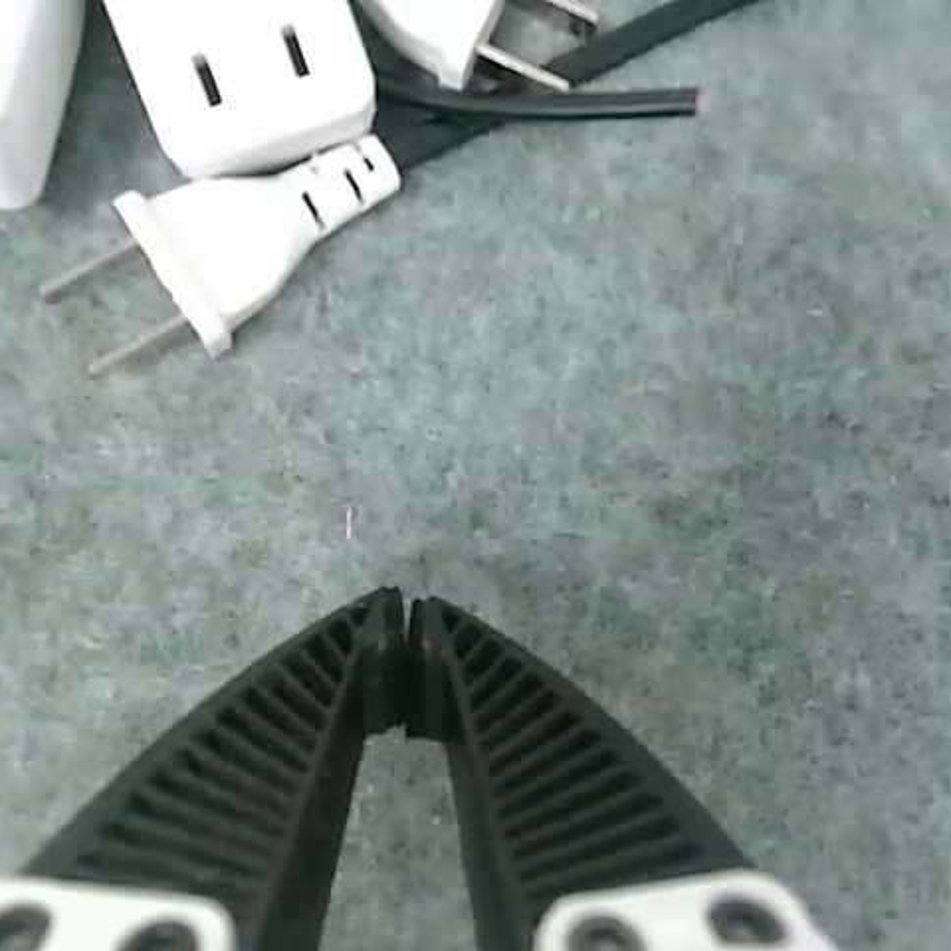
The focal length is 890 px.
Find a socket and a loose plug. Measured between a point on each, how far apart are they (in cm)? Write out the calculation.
Socket: pixel (240, 78), depth ≈ 12.0 cm
Loose plug: pixel (230, 238), depth ≈ 12.7 cm
Offset across the image ≈ 2.0 cm
Depth offset = 12.7 − 12.0 = 0.7 cm
Straight-line distance = √(offset across the image² + depth offset²) = √(2.0² + 0.7²) = 2.1 cm
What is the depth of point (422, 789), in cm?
13.4
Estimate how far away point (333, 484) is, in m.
0.136
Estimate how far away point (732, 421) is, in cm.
14.6
